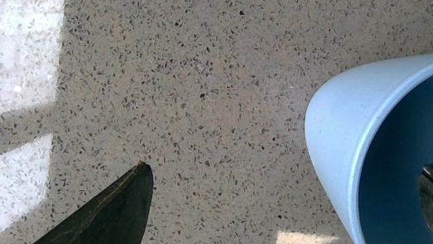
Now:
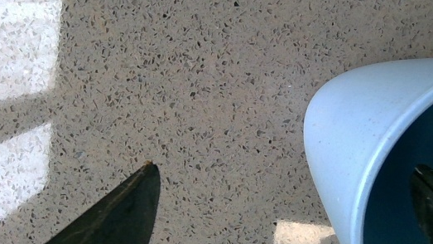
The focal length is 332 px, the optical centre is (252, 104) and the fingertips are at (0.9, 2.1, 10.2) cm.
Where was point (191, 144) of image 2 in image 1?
[201, 142]
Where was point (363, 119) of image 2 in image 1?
[356, 106]
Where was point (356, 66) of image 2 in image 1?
[351, 67]
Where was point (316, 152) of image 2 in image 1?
[316, 141]
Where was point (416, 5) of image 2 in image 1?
[405, 12]
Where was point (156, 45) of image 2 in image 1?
[169, 50]
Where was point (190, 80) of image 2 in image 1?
[200, 82]
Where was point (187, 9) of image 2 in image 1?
[197, 18]
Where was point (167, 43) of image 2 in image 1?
[179, 49]
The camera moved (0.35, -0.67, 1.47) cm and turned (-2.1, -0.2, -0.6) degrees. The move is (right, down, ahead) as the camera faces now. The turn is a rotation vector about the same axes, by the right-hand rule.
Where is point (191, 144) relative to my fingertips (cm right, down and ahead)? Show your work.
Match in image 1: (201, 142)
Lens distortion: small
Without the rotation = (201, 142) rotated by (2.1, 0.2, 0.6) degrees = (202, 129)
Shift in y = 129 - 144 = -15 px
Pixels from centre = 129 - 104 = 25 px
Depth = (focal length · move down - pixels from centre · move ahead) / shift = (332 · (-0.67) - 25 · 1.47) / (-15) = (-222.44 - 36.75) / (-15) = -259.19 / (-15) = 17.3 cm
Right of the camera = (x - centre x) · depth / focal length = (191 - 252) · 17.3 / 332 = -3.2 cm
Down from the camera = (y - centre y) · depth / focal length = (144 - 104) · 17.3 / 332 = 2.1 cm
From the fingertips = (right, down, depth) - fingertips = (-3.2, 2.1, 17.3) - (0.9, 2.1, 10.2) = (-4.1, 0.0, 7.1) cm
Would closing now pinch that exact spot? no
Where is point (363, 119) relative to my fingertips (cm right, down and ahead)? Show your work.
Match in image 1: (356, 106)
Lens distortion: small
Without the rotation = (356, 106) rotated by (2.1, 0.2, 0.6) degrees = (357, 95)
Shift in y = 95 - 119 = -24 px
Pixels from centre = 95 - 104 = -9 px
Depth = (focal length · move down - pixels from centre · move ahead) / shift = (332 · (-0.67) - (-9) · 1.47) / (-24) = (-222.44 - (-13.23)) / (-24) = -209.21 / (-24) = 8.7 cm
Right of the camera = (x - centre x) · depth / focal length = (363 - 252) · 8.7 / 332 = 2.9 cm
Down from the camera = (y - centre y) · depth / focal length = (119 - 104) · 8.7 / 332 = 0.4 cm
From the fingertips = (right, down, depth) - fingertips = (2.9, 0.4, 8.7) - (0.9, 2.1, 10.2) = (2.0, -1.7, -1.5) cm
Would closing now pinch that exact spot? no
